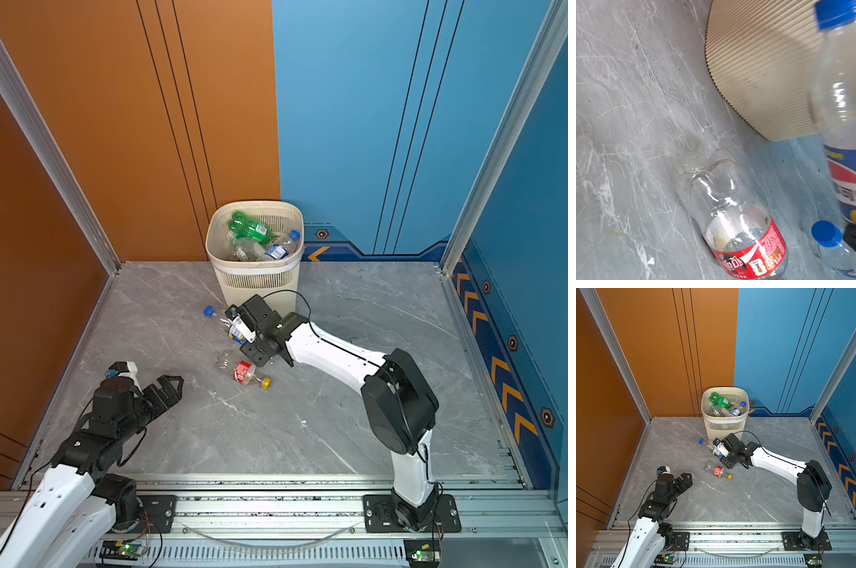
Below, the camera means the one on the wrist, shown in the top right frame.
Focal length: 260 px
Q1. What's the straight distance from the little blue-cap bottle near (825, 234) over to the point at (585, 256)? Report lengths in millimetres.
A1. 346 mm

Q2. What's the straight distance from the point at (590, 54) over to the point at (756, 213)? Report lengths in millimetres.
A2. 203 mm

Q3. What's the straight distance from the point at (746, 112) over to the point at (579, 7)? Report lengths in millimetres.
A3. 240 mm

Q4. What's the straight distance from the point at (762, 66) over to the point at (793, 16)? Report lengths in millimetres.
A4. 50 mm

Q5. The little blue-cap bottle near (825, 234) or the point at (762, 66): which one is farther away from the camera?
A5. the little blue-cap bottle near (825, 234)

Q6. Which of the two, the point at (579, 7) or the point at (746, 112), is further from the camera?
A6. the point at (746, 112)

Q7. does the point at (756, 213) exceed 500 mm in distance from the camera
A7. no

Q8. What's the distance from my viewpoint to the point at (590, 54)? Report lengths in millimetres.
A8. 207 mm

